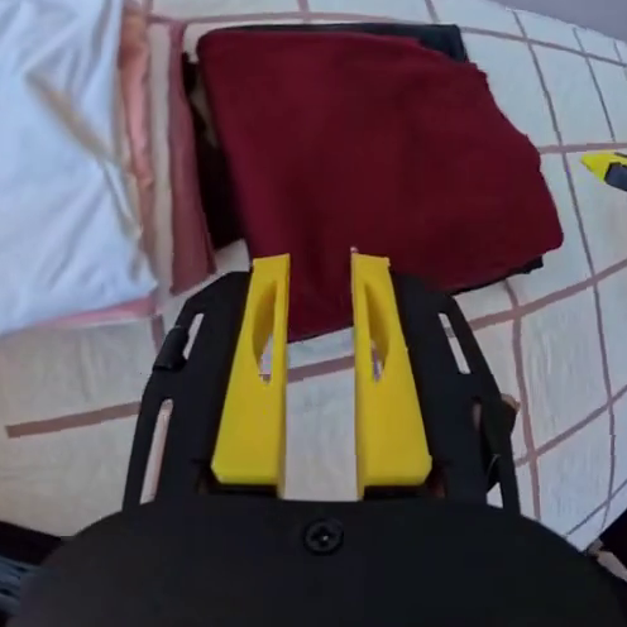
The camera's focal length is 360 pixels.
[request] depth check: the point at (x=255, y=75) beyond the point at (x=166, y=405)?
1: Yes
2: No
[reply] 1
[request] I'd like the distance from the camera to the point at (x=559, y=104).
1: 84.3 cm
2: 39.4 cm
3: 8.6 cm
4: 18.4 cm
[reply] 2
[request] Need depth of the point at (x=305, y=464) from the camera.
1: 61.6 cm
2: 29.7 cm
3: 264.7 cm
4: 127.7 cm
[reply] 2
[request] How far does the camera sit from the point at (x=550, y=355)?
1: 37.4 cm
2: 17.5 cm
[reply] 1
